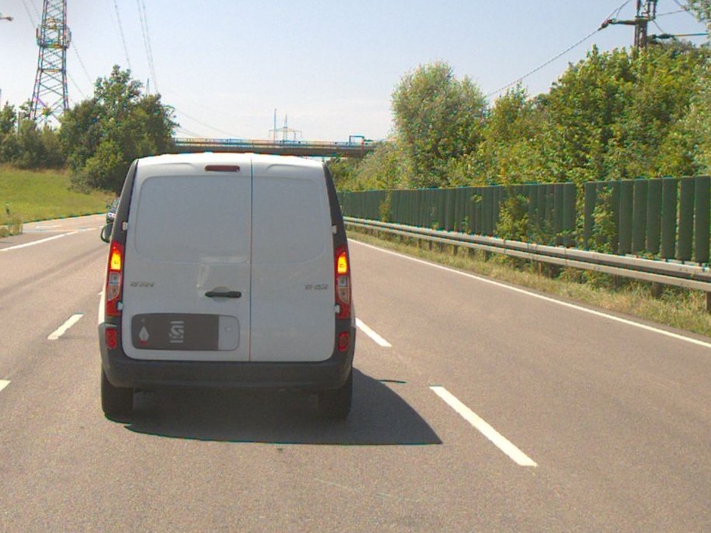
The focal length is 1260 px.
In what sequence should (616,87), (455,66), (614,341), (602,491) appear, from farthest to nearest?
(455,66) > (616,87) > (614,341) > (602,491)

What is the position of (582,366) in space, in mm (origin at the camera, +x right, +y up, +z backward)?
(2099, -878, -11984)

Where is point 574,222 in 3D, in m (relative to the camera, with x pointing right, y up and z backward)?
(4.26, 0.82, -25.03)

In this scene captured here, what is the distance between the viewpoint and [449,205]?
3691 cm

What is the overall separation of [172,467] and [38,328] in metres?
6.46

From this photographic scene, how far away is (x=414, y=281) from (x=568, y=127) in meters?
10.3

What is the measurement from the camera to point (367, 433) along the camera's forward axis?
8356mm

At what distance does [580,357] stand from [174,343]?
18.8ft

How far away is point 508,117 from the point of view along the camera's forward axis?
154 ft

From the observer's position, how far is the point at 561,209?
25.8 m

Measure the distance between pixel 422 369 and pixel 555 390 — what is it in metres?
1.54

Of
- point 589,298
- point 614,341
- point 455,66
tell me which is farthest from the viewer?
point 455,66

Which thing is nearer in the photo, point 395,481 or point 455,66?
point 395,481

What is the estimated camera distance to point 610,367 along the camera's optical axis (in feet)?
39.5

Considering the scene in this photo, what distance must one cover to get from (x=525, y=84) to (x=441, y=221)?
10673 mm

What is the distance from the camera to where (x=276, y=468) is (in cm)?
744

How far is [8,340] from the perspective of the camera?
510 inches

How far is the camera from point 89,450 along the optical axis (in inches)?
295

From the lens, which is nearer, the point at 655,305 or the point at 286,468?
the point at 286,468

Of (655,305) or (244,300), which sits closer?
(244,300)

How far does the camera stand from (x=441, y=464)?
7.39 meters

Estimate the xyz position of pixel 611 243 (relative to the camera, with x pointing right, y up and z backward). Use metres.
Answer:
(4.41, 0.40, -22.27)

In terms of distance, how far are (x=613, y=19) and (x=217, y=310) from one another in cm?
4269
